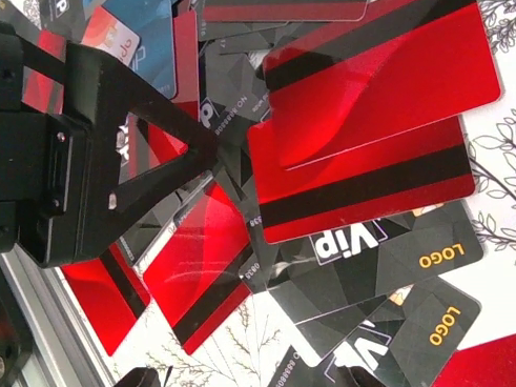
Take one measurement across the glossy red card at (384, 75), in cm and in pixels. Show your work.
Physical size ≈ 8.6 cm
Edges: (273, 130), (483, 28)
Size in pixels = √((483 - 273)² + (130 - 28)²) = 233 px
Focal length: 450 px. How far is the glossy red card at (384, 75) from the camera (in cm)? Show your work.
Depth = focal length · physical size / size in pixels = 450 · 8.6 / 233 = 16.6 cm
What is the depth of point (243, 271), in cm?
20.9
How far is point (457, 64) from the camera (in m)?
0.157
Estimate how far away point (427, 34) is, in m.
0.162
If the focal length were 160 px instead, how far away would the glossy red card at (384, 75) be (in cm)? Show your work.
Depth = focal length · physical size / size in pixels = 160 · 8.6 / 233 = 5.9 cm
